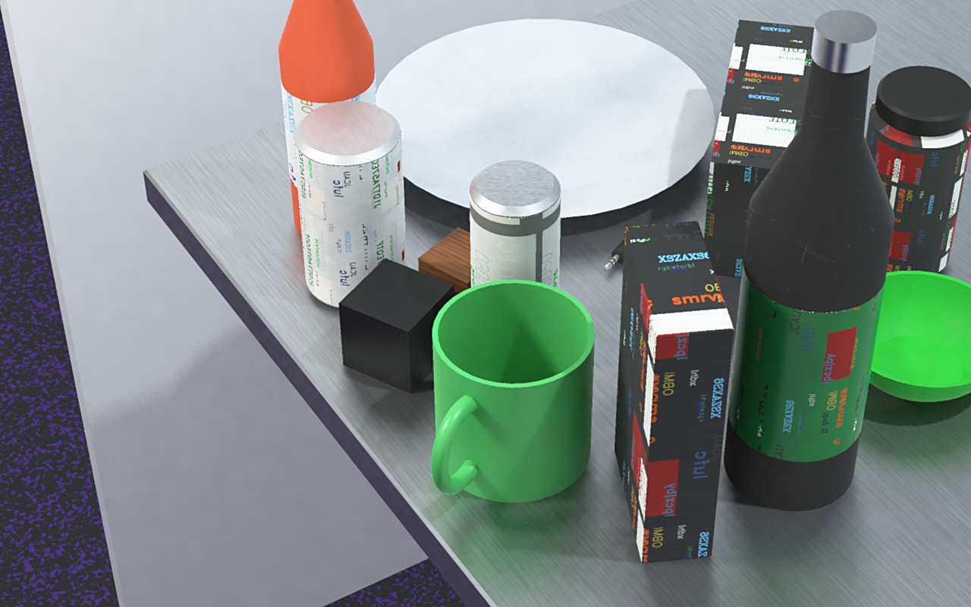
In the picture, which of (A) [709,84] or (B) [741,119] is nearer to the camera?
(B) [741,119]

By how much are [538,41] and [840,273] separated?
1.689 feet

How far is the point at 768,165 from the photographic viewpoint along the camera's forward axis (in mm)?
1215

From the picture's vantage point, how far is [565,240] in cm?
130.6

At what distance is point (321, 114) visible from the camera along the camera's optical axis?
3.961 feet

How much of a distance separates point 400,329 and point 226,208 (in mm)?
229

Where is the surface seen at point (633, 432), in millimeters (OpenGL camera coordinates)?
(82, -71, -1076)

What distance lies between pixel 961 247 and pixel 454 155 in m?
0.352

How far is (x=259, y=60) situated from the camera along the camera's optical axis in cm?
166.4

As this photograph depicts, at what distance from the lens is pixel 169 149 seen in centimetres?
166.7

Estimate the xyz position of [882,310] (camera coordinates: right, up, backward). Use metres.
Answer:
(0.249, -0.005, -1.224)

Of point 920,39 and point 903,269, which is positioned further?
point 920,39

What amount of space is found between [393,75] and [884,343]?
419mm

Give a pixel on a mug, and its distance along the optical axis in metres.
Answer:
[512,419], 1.081 metres

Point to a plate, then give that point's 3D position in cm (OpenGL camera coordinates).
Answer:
(549, 111), at (4.6, 13.9, -141.3)

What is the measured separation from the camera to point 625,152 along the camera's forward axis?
137.3 centimetres

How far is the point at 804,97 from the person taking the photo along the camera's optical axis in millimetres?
1271

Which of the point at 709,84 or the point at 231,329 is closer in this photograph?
the point at 709,84

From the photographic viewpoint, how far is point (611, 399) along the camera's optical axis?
1189 millimetres
